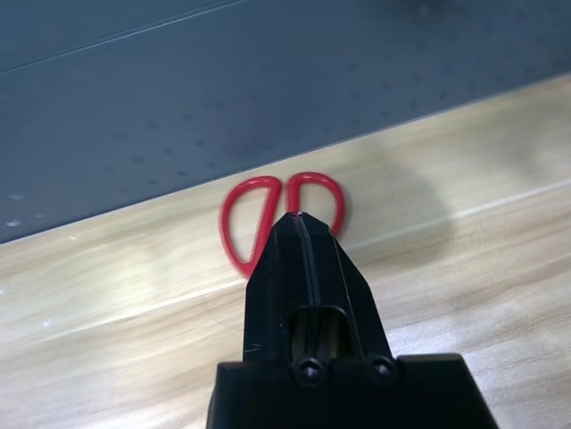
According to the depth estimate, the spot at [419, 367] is 66 millimeters from the camera.
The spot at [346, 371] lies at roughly 65 millimeters from the camera.
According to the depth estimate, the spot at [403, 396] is 61 millimeters from the camera.
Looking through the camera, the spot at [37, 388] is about 218 millimeters away.
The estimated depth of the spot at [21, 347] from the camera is 236 millimeters.
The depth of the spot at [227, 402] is 59 millimeters.
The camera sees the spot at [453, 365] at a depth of 66 millimeters.
